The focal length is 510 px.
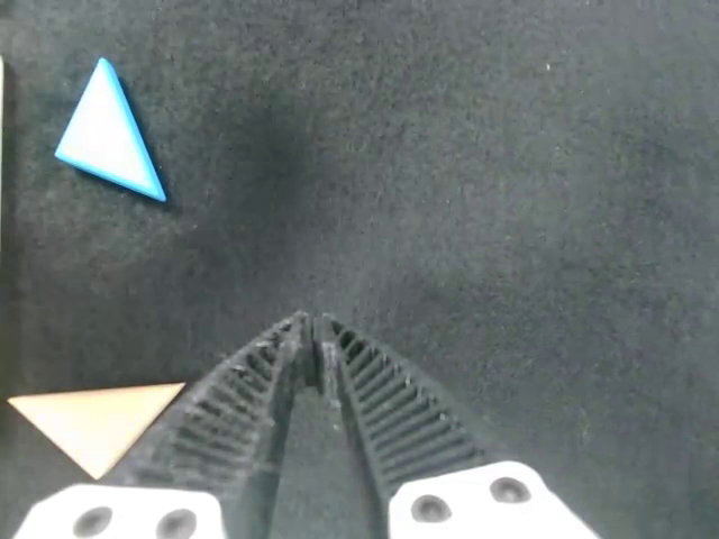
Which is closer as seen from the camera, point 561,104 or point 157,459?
point 157,459

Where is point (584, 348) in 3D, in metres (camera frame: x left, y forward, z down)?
(-0.074, 0.163, 0.028)

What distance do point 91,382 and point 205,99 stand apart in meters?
0.094

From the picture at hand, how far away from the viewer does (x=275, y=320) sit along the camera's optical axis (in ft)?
0.520

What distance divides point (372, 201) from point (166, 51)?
0.270ft

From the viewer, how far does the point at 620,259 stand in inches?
6.56

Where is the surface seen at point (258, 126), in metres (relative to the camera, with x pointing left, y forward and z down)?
(0.030, 0.165, -0.044)

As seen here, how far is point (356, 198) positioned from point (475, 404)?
2.96 inches

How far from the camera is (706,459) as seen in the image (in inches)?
6.37

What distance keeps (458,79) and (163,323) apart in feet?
0.405

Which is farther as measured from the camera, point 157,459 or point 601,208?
point 601,208

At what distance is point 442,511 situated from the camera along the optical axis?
0.076 m

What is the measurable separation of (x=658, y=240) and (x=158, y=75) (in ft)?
0.561

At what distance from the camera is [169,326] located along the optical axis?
15.7 centimetres

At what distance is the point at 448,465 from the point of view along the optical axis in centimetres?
8.6

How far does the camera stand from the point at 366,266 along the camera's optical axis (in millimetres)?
162

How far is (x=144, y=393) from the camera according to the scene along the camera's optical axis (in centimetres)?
15.3

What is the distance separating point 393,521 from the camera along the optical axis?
0.240 feet

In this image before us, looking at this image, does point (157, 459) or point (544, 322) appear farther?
point (544, 322)

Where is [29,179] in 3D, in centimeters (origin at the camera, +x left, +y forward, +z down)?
(10.0, 15.9, -2.6)

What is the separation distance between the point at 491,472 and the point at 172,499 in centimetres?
4.9
